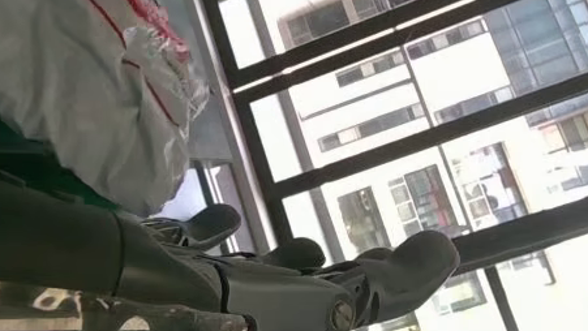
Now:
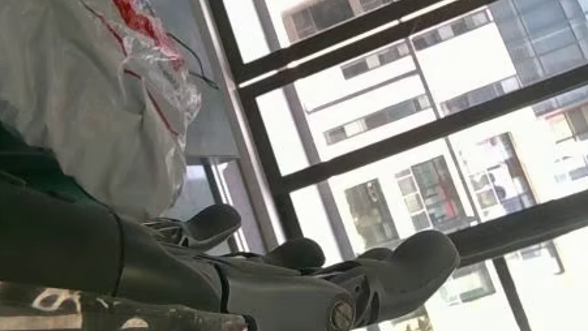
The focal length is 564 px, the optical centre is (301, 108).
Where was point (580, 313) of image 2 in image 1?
[571, 324]
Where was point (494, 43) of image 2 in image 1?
[489, 53]
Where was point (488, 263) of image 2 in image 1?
[479, 273]
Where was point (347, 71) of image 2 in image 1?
[342, 78]
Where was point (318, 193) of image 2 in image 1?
[311, 200]
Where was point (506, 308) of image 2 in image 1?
[497, 318]
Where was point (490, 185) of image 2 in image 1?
[483, 195]
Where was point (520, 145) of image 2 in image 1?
[513, 155]
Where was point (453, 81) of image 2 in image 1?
[446, 90]
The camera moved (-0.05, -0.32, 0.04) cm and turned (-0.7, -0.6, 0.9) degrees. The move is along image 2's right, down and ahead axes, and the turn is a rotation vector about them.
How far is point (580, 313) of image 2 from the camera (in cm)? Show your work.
In image 1: (571, 324)
Lens distortion: small
Corrected for the turn = (571, 324) rotated by (0.7, 0.6, -0.9) degrees = (580, 313)
Parallax in x = 580 − 580 = 0 px, too small to triangulate
Depth by eye ≈ 242.8 cm
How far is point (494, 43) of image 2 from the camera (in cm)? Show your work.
In image 1: (489, 53)
Lens distortion: small
Corrected for the turn = (489, 53) rotated by (0.7, 0.6, -0.9) degrees = (495, 43)
Parallax in x = 495 − 494 = 1 px, too small to triangulate
Depth by eye ≈ 255.3 cm
